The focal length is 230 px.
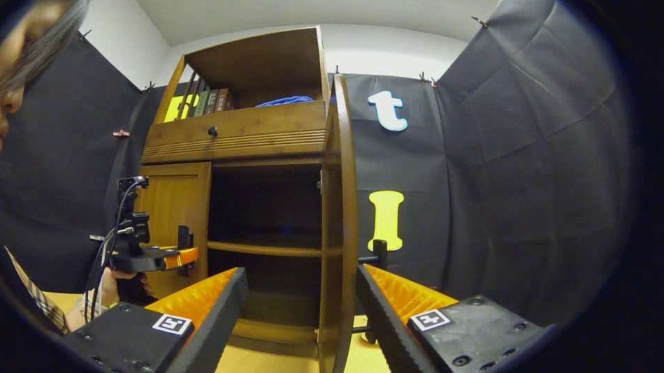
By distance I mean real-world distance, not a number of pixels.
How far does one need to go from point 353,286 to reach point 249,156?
40.9cm

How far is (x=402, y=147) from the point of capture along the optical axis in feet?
3.511

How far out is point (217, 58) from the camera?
26.95 inches

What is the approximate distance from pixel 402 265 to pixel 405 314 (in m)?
0.981

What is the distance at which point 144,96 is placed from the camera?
0.976 metres

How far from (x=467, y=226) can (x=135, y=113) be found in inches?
77.47

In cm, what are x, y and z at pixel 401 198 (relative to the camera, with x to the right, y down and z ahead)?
(32.7, 6.9, 101.4)

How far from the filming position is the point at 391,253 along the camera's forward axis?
963mm

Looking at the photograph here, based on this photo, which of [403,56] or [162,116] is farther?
[403,56]

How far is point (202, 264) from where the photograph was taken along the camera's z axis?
42.3cm

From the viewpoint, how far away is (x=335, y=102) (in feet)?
0.655

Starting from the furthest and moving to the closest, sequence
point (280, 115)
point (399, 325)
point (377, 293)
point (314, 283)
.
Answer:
point (314, 283), point (280, 115), point (377, 293), point (399, 325)

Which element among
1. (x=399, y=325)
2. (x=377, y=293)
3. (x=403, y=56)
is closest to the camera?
(x=399, y=325)

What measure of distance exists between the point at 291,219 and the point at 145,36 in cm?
258.0

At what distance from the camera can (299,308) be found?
2.066 ft

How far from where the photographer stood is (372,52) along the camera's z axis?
158.6cm

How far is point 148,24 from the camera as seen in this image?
110.9 cm

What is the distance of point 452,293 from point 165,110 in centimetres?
146.5

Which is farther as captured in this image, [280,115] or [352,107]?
[352,107]

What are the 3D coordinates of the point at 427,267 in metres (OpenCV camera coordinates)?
(0.471, 0.444, 0.952)

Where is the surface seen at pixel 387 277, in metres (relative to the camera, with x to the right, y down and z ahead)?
(0.038, 0.067, 0.131)

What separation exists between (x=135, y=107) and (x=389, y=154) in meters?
1.581

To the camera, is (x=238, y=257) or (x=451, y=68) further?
(x=451, y=68)
